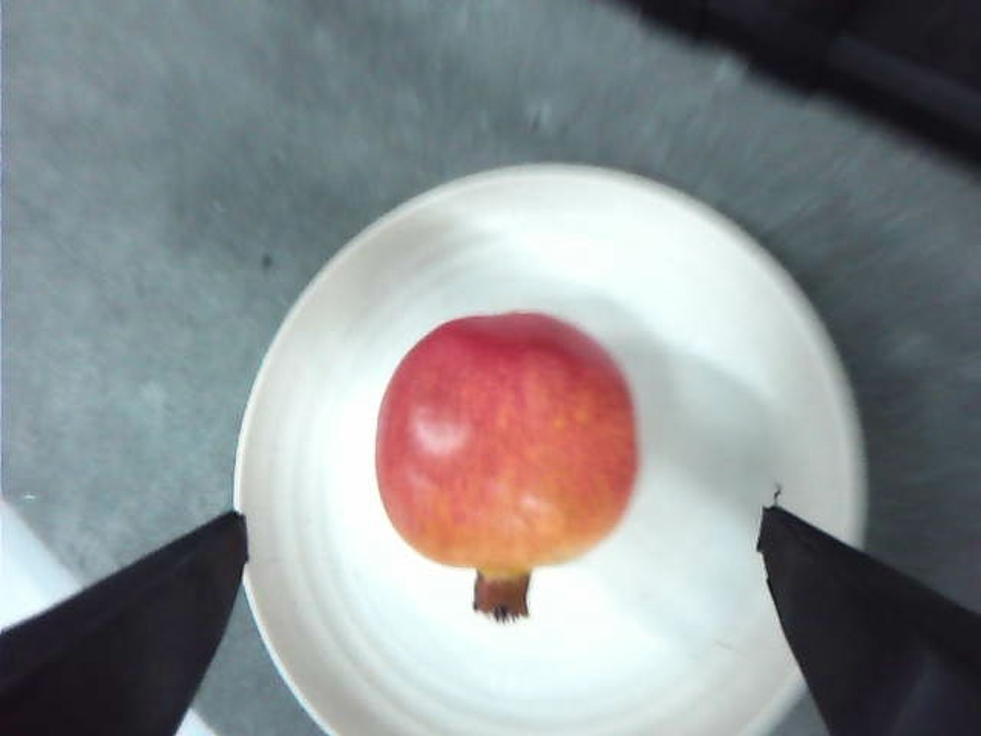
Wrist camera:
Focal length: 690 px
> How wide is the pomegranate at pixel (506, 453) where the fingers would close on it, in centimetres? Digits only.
8.3
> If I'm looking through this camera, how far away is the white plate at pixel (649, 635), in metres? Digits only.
0.221
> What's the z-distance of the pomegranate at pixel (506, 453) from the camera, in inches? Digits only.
7.2
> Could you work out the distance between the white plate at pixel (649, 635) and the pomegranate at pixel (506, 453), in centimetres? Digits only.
8.6
